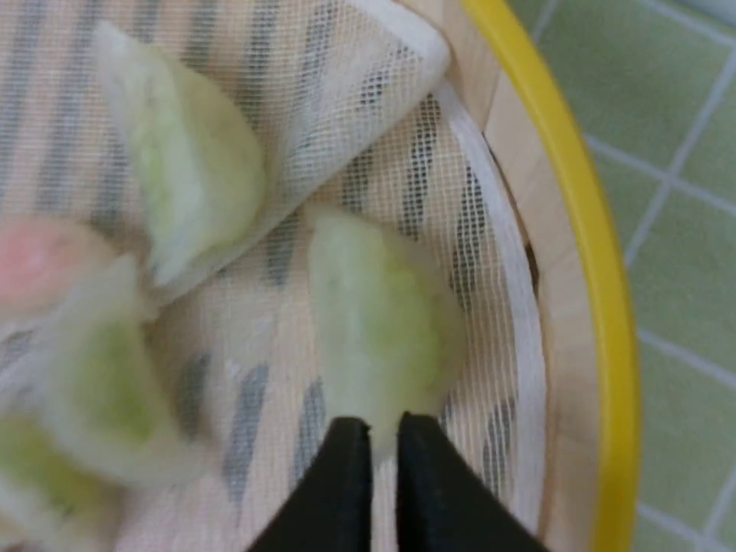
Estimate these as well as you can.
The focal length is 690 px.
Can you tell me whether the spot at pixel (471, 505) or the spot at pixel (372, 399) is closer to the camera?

the spot at pixel (471, 505)

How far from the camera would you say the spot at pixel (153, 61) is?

13.5 centimeters

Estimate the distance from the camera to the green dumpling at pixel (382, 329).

13.1 centimeters

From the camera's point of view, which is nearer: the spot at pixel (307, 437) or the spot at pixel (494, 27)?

the spot at pixel (494, 27)

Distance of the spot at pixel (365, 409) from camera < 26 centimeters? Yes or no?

yes

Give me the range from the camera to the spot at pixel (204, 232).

13.2 centimeters

